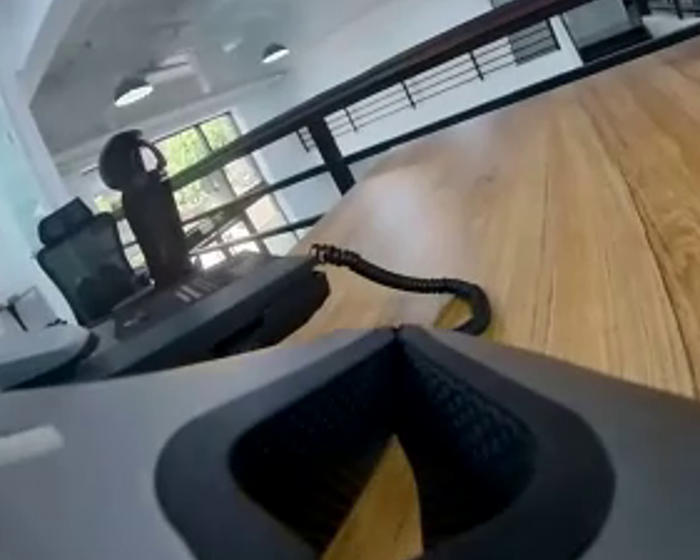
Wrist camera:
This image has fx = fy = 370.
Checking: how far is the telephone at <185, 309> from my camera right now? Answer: 25.9 centimeters
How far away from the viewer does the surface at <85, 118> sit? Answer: 441.3 centimeters
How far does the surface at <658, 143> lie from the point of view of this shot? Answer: 33.0 centimeters
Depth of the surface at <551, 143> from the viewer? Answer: 48.8 centimeters
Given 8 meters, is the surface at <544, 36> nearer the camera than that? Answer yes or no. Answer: yes
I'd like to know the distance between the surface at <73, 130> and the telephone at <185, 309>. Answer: 577.6 centimeters
